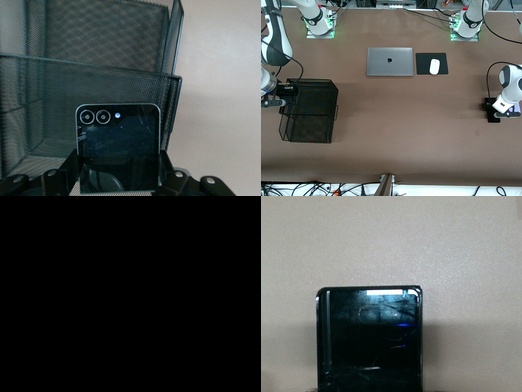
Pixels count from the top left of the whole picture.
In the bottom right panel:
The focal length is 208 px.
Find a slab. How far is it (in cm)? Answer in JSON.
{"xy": [369, 365], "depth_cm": 13.0}
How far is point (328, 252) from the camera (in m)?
0.14
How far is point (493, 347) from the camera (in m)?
0.14
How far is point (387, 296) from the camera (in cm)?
12.7
